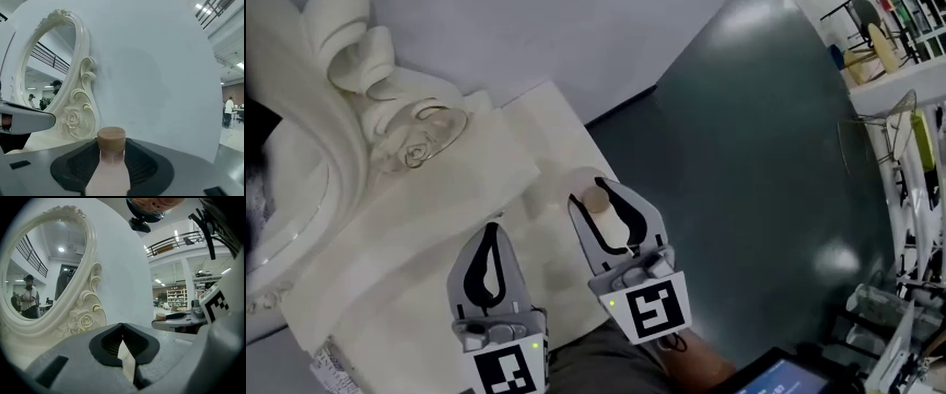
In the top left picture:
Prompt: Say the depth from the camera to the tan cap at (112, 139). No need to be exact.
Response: Depth: 8 centimeters.

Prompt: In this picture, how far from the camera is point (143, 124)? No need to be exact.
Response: 31 centimeters or so.

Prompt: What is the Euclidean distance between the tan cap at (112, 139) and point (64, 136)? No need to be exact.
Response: approx 30 centimeters

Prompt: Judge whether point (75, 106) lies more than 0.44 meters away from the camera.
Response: No

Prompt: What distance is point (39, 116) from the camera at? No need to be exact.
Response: Estimated at 8 centimeters.

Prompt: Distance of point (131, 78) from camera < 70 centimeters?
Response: Yes

